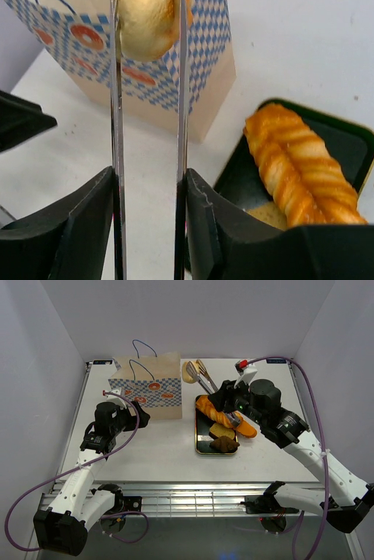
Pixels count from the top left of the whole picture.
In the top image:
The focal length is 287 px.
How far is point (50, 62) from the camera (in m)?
0.728
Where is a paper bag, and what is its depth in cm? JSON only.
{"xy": [165, 90], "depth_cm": 36.9}
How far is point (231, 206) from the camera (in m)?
0.095
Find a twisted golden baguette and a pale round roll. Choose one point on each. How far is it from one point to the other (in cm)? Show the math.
Twisted golden baguette: pixel (300, 165), depth ≈ 37.3 cm
Pale round roll: pixel (149, 8), depth ≈ 13.7 cm
Gap in the image plane ≈ 21.0 cm
Depth gap = 37.3 - 13.7 = 23.6 cm
Straight-line distance = √(gap in the image plane² + depth gap²) = √(21.0² + 23.6²) = 31.6 cm
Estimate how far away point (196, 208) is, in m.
0.099
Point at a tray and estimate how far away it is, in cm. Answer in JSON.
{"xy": [359, 147], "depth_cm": 42.5}
